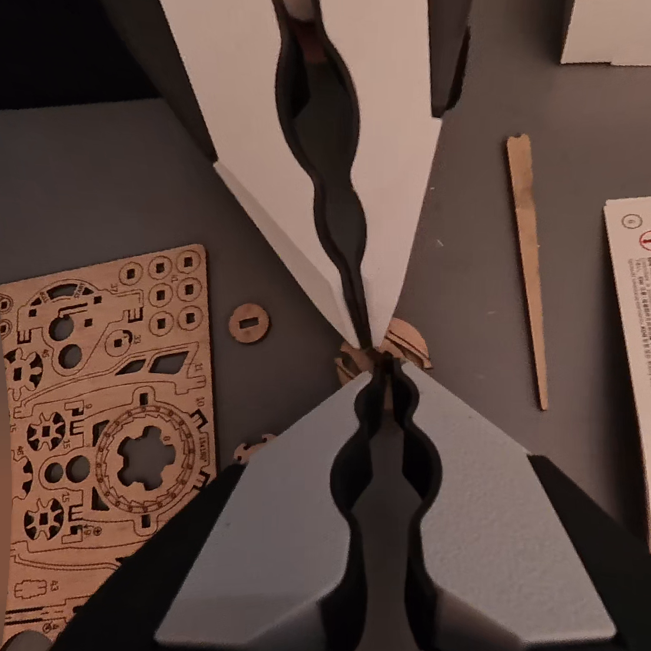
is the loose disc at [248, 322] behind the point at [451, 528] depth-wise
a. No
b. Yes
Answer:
b.
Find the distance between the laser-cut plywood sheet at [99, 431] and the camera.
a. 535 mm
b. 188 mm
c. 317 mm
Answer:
b.
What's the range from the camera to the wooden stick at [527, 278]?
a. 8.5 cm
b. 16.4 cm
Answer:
b.
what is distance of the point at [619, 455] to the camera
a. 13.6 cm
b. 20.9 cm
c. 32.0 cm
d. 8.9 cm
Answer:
a.
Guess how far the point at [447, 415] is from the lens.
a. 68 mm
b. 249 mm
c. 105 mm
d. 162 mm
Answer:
c.
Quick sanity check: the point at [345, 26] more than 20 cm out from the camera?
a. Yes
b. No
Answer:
b.
